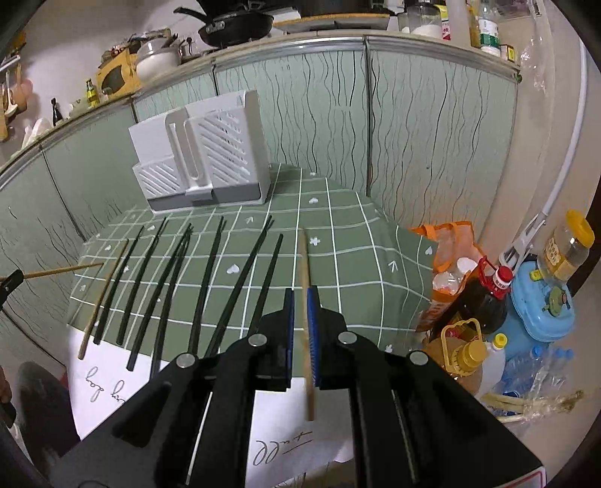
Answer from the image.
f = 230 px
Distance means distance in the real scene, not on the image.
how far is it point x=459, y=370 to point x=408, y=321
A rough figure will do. roughly 17 centimetres
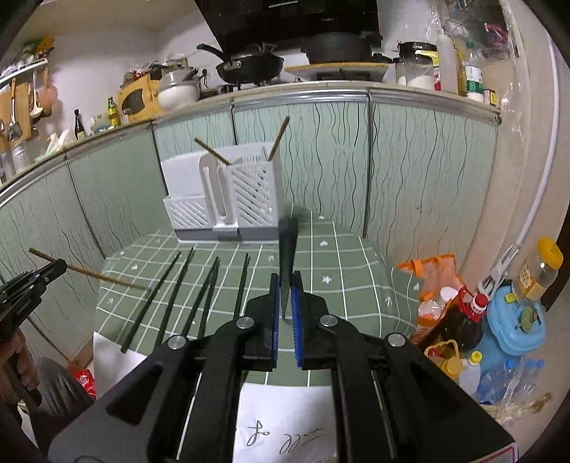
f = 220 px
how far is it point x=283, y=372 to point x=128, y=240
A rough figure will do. roughly 89 centimetres
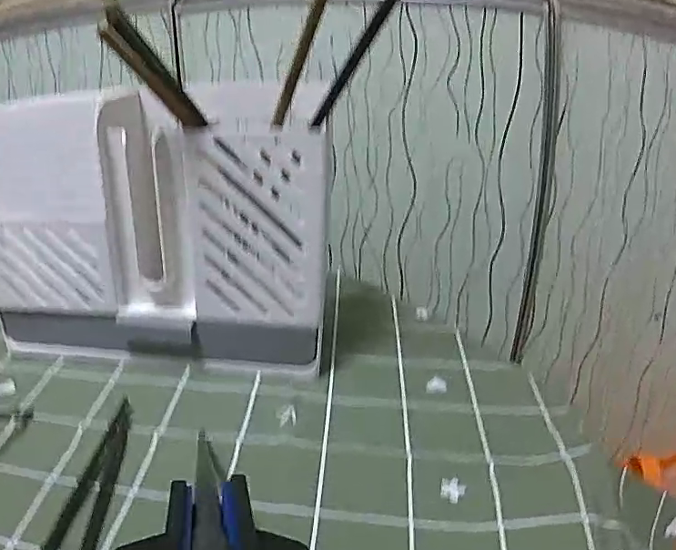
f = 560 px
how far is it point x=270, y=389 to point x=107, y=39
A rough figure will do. roughly 23 centimetres
